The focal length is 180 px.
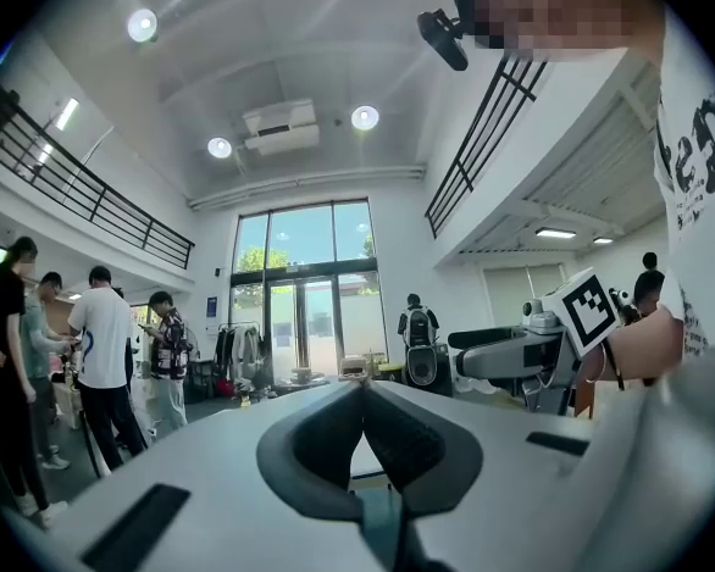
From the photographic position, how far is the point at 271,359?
3.874m

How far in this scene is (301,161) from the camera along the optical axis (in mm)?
4546

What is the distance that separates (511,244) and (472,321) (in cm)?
216.7

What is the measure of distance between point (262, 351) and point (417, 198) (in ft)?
17.770

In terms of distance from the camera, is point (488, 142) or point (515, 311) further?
point (515, 311)

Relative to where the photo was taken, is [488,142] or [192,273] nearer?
[488,142]

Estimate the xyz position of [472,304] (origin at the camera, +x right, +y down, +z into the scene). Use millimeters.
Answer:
(2712, 421, 3907)

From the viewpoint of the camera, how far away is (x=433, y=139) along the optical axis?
3.512 meters

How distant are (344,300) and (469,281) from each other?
119.06 inches

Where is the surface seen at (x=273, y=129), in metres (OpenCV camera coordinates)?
(-1.637, -3.056, 2.830)

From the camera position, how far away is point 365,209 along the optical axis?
486.4 cm

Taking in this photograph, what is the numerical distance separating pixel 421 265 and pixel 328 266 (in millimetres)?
2181

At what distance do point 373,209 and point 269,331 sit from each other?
3990 mm

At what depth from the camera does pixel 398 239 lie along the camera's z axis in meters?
4.349

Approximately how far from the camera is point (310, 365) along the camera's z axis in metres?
3.858

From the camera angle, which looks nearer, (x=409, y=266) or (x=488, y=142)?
(x=488, y=142)

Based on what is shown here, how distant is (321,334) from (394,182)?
446.4 centimetres

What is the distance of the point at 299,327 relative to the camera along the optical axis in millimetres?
4062

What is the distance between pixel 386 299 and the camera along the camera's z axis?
4039 millimetres

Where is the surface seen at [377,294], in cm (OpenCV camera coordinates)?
(46.3, 19.6, 422.7)

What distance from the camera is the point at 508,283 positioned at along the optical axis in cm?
404.6
